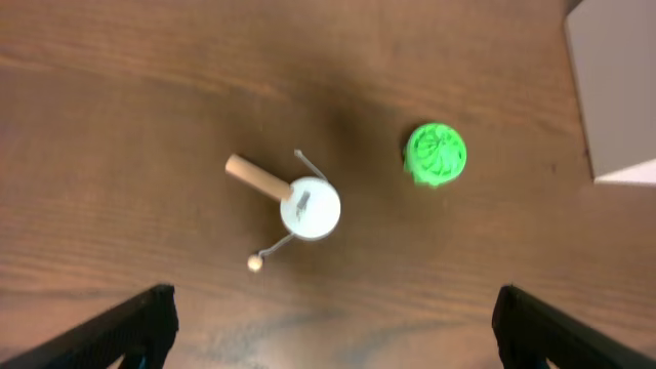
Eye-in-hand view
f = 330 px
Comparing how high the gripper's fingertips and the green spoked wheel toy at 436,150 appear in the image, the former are lower.
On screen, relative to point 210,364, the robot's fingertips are higher.
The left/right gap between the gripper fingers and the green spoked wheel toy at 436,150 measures 4 inches to the right.
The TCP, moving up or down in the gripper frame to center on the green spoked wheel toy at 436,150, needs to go 1 inch down.
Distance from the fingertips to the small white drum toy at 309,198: 7 inches.
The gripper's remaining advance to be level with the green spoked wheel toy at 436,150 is 8 inches.
